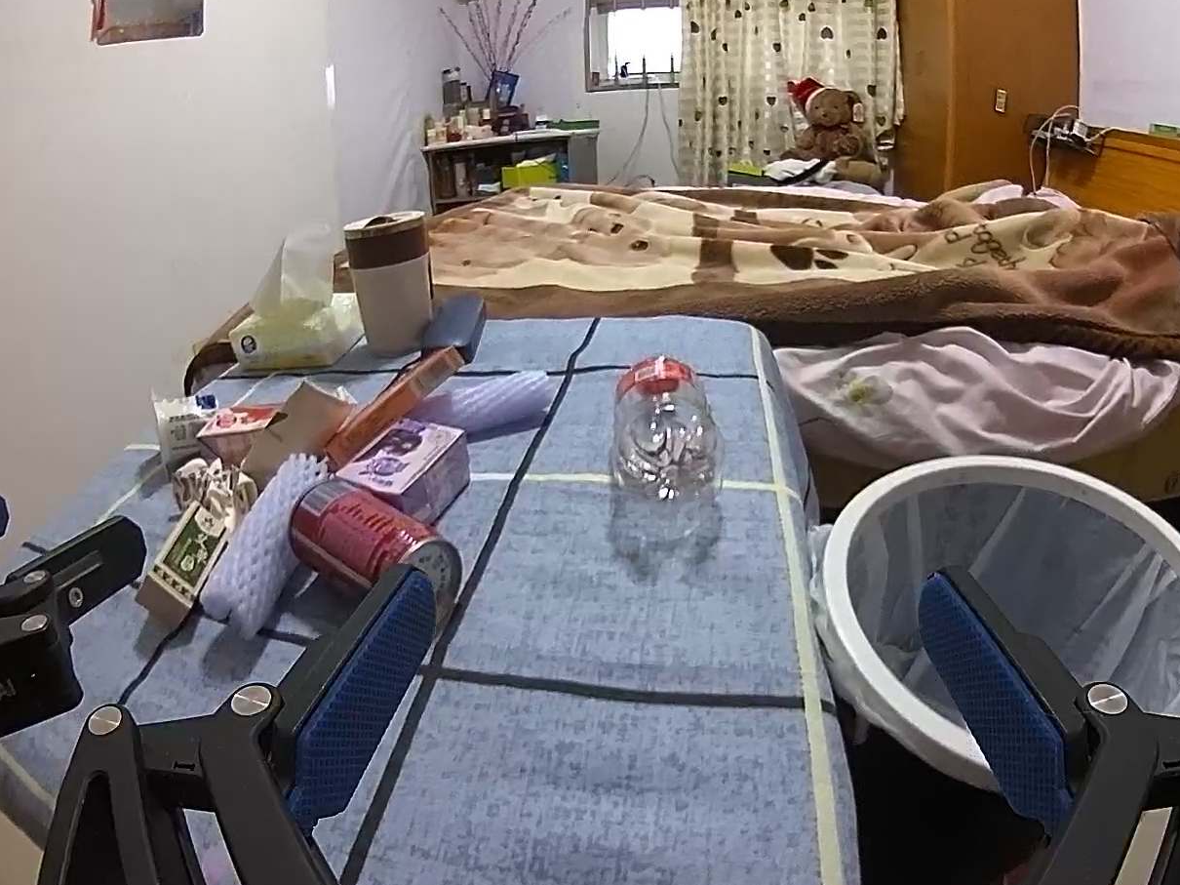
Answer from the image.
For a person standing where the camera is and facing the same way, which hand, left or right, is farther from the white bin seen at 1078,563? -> left
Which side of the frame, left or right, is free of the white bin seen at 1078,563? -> left
